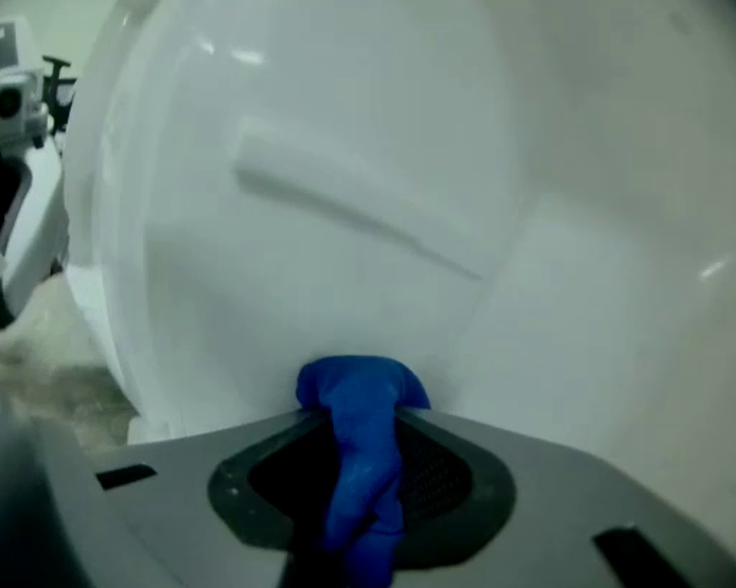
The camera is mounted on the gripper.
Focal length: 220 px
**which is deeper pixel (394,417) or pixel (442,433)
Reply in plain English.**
Pixel (394,417).

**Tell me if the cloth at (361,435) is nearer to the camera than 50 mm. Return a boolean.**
false

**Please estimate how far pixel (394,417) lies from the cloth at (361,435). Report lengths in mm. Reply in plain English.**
About 18 mm, straight-line.

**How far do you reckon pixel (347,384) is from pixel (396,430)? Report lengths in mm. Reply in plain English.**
About 33 mm apart.

